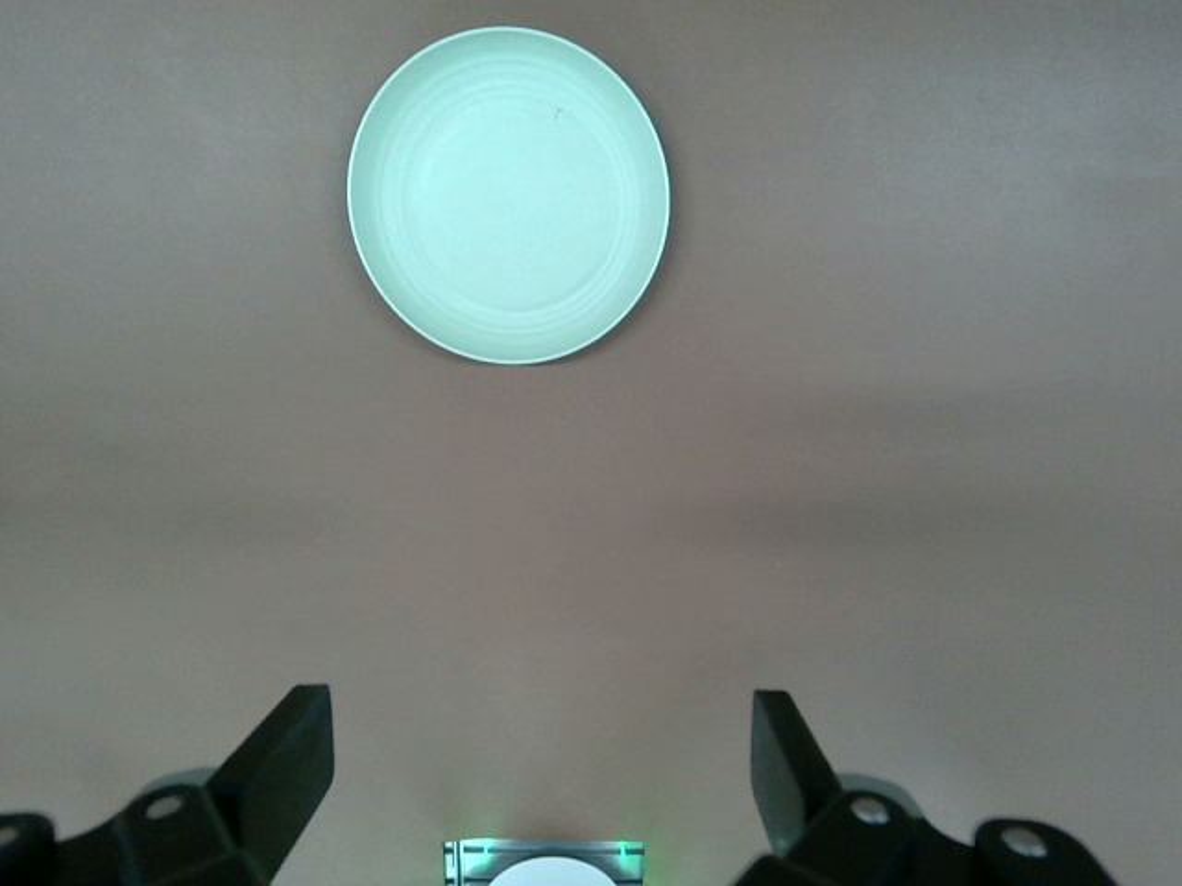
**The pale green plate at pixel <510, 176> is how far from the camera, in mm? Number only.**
514

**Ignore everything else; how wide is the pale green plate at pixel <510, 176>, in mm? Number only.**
227

